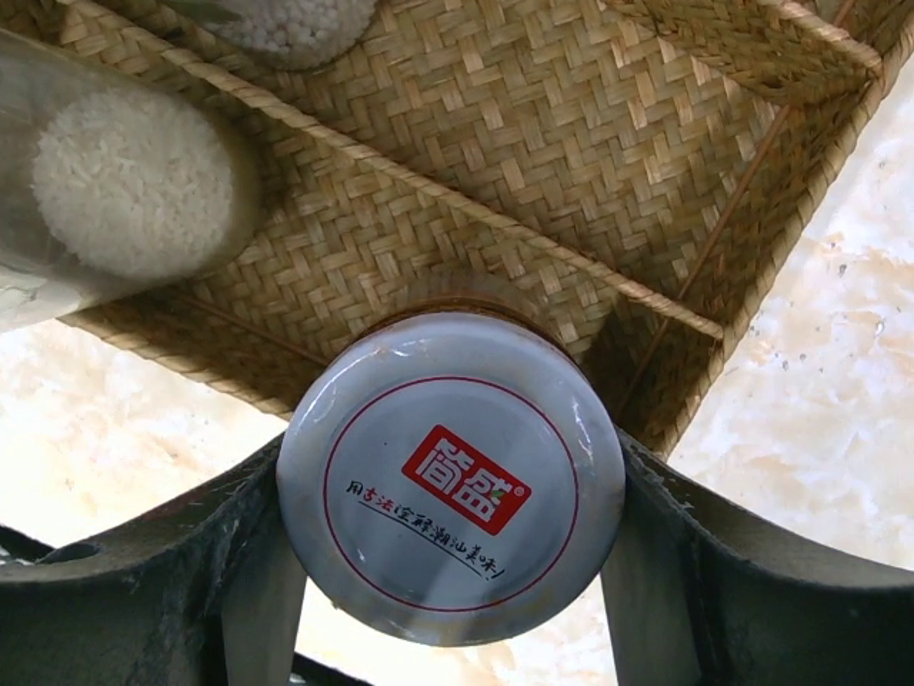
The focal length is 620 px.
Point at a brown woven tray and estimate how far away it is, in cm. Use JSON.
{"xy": [530, 143], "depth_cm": 22.8}
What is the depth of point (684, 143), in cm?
22.9
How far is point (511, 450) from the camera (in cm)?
10.4
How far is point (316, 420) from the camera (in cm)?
10.4
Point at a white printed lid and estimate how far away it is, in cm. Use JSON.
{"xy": [450, 472], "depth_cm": 10.5}
